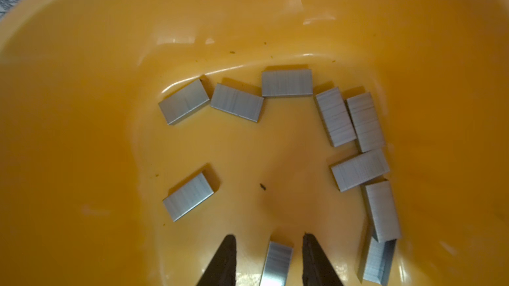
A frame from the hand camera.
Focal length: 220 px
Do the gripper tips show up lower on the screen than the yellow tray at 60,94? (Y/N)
Y.

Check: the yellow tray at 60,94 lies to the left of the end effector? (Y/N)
Y.

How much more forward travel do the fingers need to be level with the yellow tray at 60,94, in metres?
That'd be 0.017 metres.

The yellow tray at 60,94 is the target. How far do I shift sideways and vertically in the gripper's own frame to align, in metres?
Move 0.076 metres to the left and 0.059 metres up.

